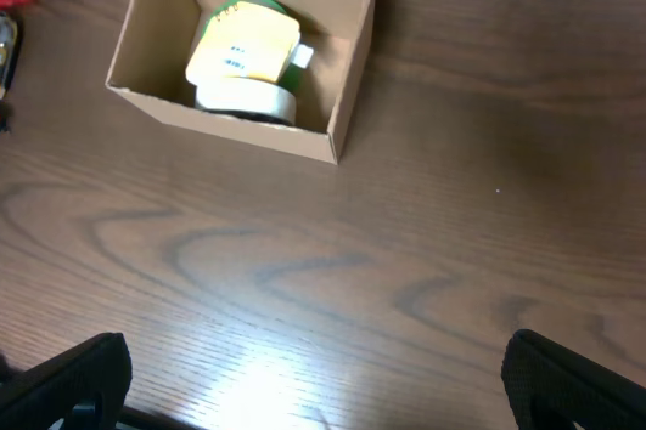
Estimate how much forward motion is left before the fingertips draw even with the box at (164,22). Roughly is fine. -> 0.33 m
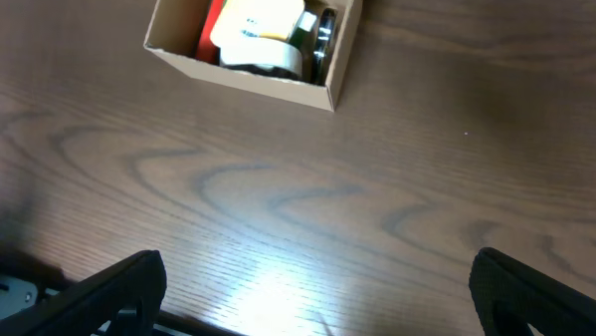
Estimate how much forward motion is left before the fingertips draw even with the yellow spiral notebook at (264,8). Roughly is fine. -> 0.26 m
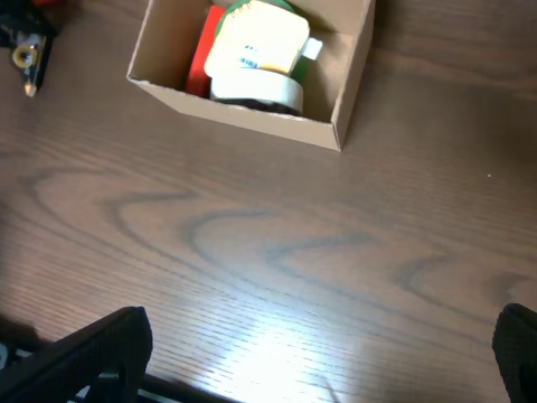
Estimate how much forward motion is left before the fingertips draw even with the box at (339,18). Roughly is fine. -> 0.35 m
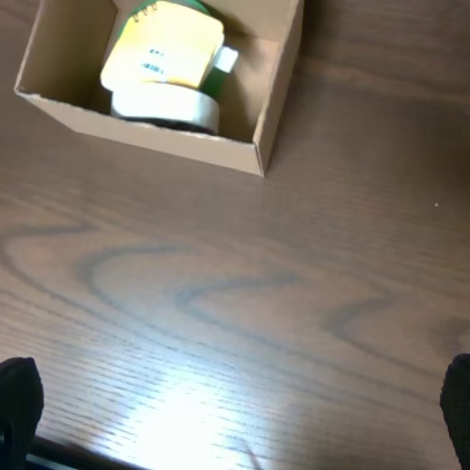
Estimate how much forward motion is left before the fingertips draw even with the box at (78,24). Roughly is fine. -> 0.33 m
